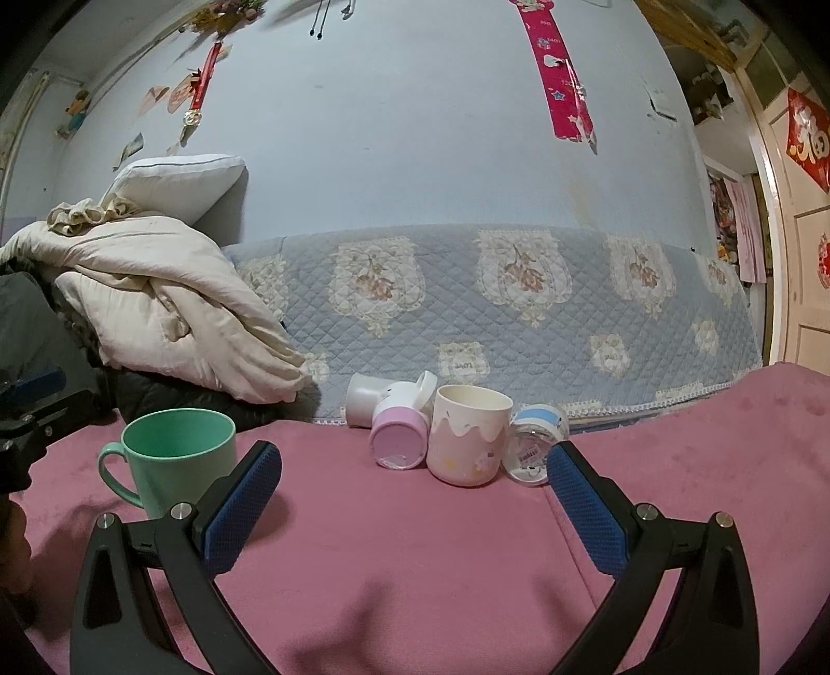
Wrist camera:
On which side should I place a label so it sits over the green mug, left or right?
Left

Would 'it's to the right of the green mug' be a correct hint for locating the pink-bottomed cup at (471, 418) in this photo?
Yes

